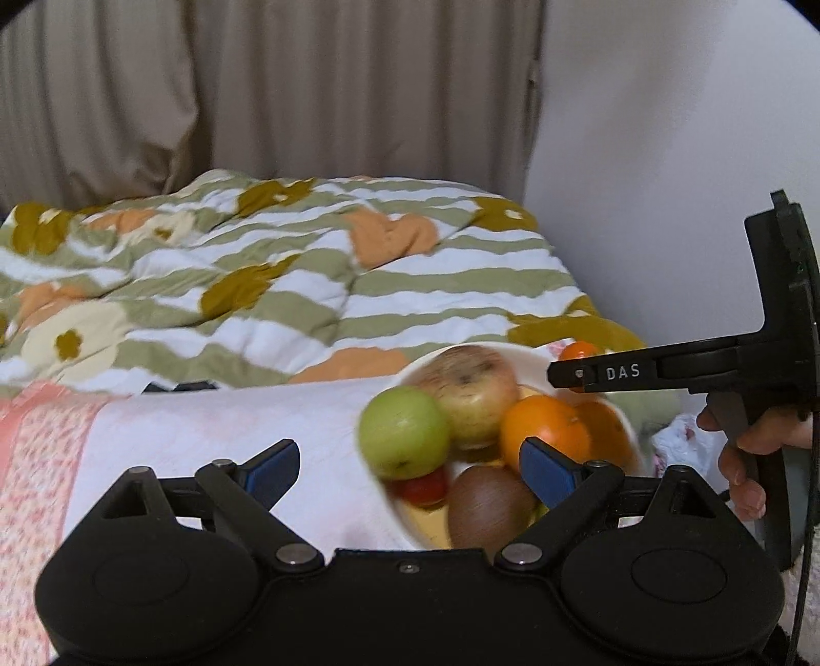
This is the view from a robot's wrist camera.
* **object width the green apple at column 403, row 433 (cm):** 5.1
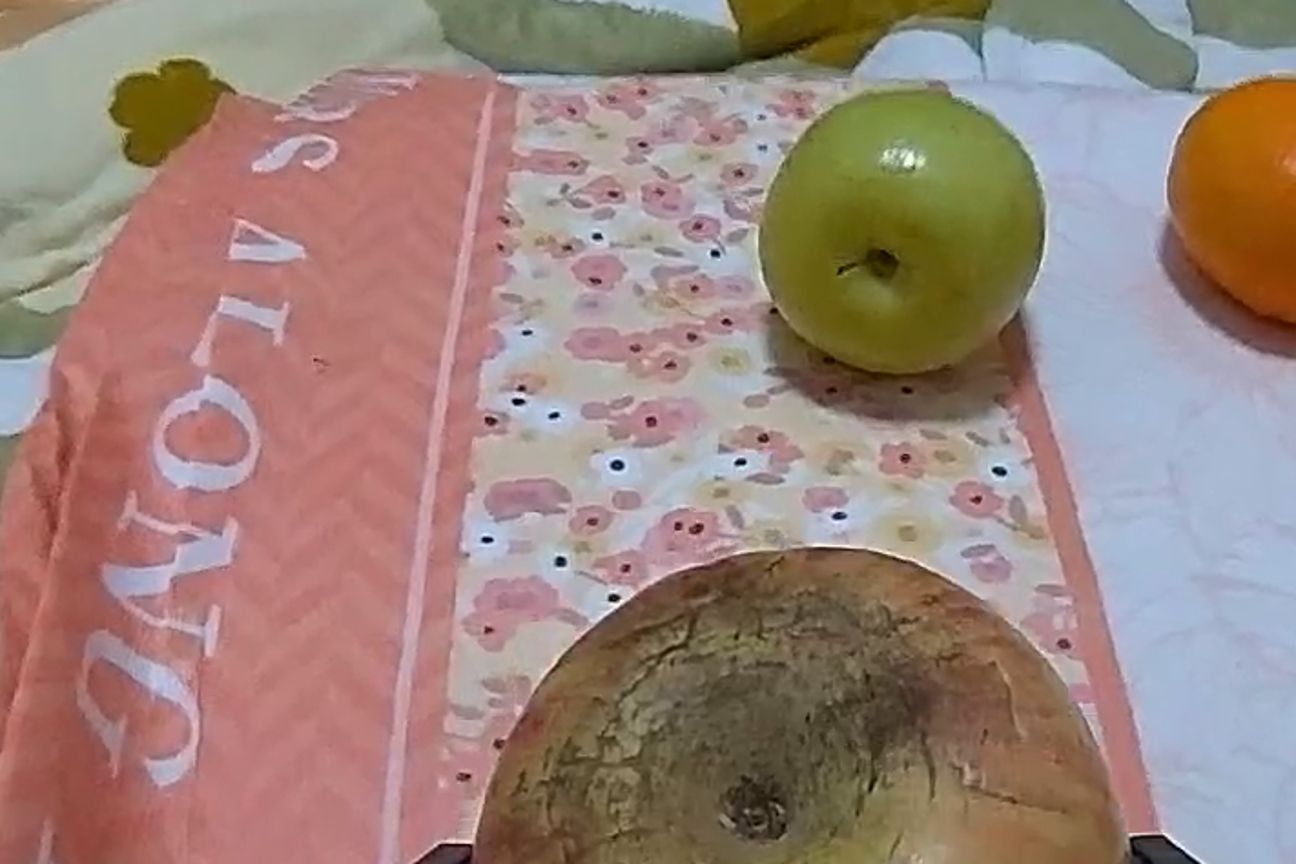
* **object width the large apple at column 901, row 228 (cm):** 5.0
